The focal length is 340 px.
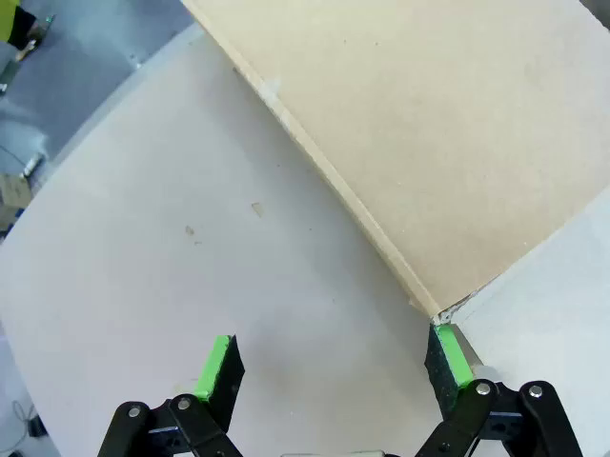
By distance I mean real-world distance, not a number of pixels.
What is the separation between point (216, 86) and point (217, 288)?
0.174 metres

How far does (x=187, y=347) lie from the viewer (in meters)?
0.255

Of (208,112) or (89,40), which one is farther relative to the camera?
(89,40)

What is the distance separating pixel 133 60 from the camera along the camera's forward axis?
141.5cm

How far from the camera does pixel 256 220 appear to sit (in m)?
0.253

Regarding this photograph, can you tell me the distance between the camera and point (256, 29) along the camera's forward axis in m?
0.149

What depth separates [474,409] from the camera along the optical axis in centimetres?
8.1

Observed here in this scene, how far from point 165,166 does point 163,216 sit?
0.044 metres

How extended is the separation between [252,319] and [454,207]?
0.567 feet

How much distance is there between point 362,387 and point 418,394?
1.62 inches

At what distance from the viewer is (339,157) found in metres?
0.136

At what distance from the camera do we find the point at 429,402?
22.1cm

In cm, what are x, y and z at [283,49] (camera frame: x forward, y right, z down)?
(14.3, -1.3, -9.2)

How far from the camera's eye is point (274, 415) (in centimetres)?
23.8

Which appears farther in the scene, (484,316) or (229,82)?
(229,82)

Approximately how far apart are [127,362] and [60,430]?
16.2cm

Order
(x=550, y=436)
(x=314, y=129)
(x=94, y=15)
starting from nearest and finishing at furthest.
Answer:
1. (x=550, y=436)
2. (x=314, y=129)
3. (x=94, y=15)

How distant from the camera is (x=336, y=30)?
0.441ft

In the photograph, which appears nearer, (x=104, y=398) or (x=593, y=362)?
(x=593, y=362)

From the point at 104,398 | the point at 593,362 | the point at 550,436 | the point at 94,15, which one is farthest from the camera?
the point at 94,15

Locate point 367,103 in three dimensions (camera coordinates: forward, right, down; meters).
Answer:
(0.131, 0.023, -0.058)

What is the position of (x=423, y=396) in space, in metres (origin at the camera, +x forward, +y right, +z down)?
(0.222, 0.080, 0.107)

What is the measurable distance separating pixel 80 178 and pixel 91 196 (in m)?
0.029
